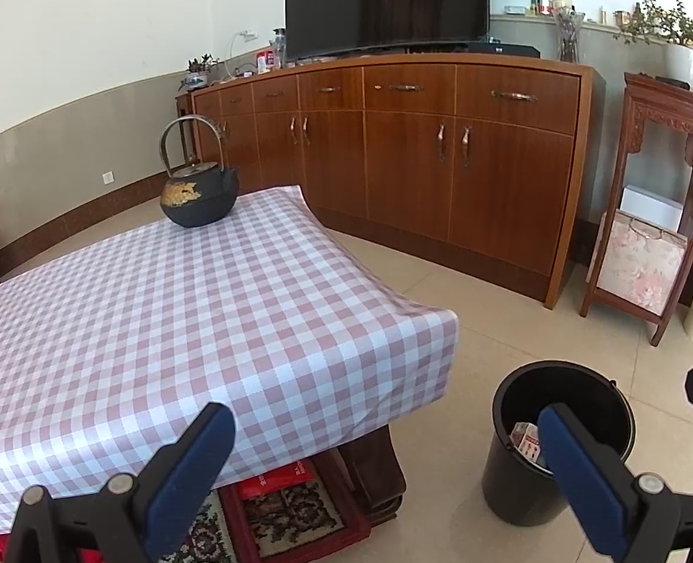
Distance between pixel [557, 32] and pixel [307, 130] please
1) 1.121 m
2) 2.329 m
1) 1.121 m
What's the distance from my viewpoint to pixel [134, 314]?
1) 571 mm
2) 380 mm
2) 380 mm
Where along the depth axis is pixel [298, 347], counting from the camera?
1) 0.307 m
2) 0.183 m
1) 0.307 m
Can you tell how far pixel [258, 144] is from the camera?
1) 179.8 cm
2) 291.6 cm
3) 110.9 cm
1) 179.8 cm
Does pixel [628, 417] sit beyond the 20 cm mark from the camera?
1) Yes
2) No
1) Yes
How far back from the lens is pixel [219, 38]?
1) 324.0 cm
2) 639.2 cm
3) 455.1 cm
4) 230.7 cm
4) 230.7 cm
